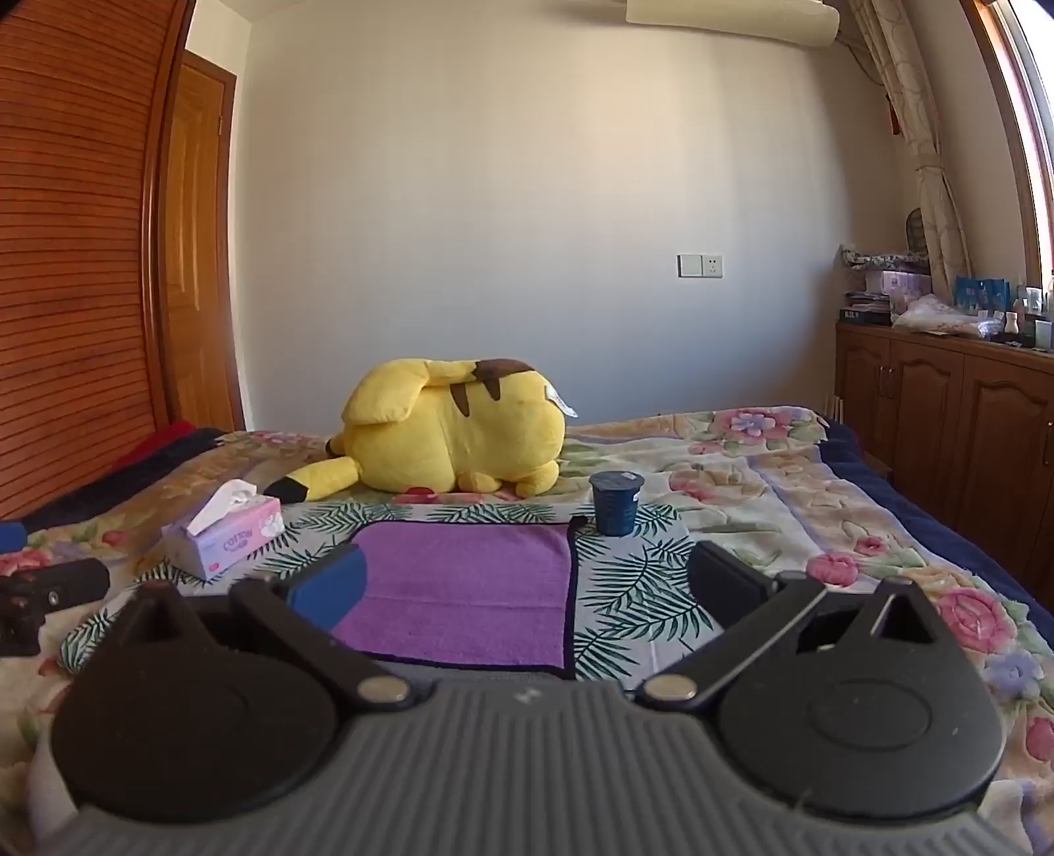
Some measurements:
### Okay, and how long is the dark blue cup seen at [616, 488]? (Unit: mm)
About 80 mm

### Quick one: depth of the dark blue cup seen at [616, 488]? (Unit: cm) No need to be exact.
About 56 cm

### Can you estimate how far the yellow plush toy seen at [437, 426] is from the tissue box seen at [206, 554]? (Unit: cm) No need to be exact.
About 41 cm

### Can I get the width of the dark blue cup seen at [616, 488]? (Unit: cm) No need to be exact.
About 5 cm

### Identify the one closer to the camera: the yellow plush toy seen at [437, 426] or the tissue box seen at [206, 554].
The tissue box

